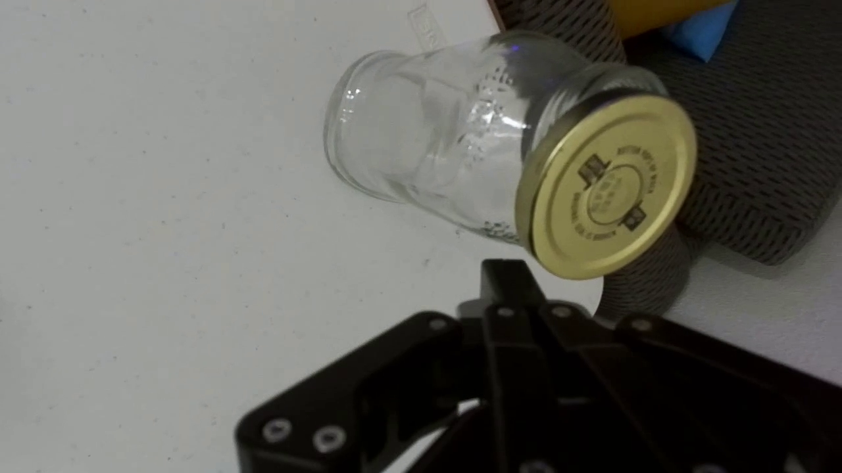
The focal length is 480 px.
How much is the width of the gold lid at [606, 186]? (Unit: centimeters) I'd estimate 7 centimeters.
